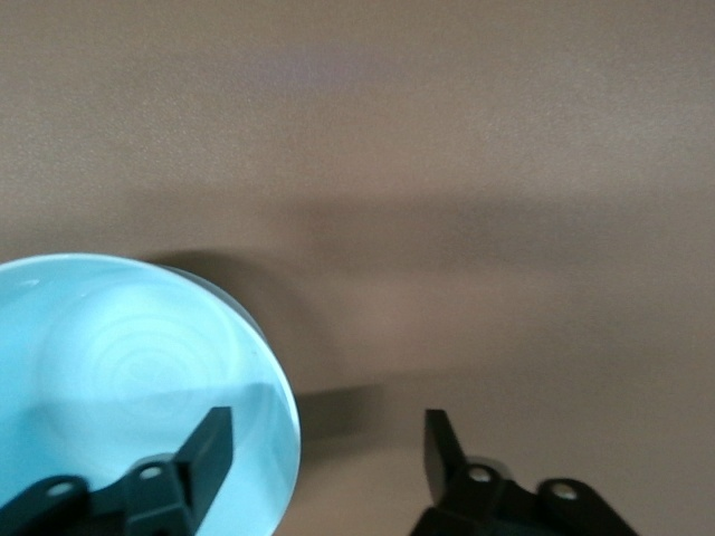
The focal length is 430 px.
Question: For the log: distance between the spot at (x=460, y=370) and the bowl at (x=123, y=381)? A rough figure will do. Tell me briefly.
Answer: Estimated: 13 centimeters.

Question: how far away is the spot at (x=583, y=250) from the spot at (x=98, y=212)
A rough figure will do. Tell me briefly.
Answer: Roughly 19 centimeters in a straight line.

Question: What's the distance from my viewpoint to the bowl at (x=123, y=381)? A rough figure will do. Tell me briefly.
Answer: Looks like 17 centimeters.

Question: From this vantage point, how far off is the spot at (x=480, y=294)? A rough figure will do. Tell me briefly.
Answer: About 18 centimeters from the camera.

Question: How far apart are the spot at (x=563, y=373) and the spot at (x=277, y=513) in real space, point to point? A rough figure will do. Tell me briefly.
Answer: Approximately 13 centimeters.

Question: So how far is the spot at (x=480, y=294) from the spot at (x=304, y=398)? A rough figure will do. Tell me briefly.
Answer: Roughly 8 centimeters.

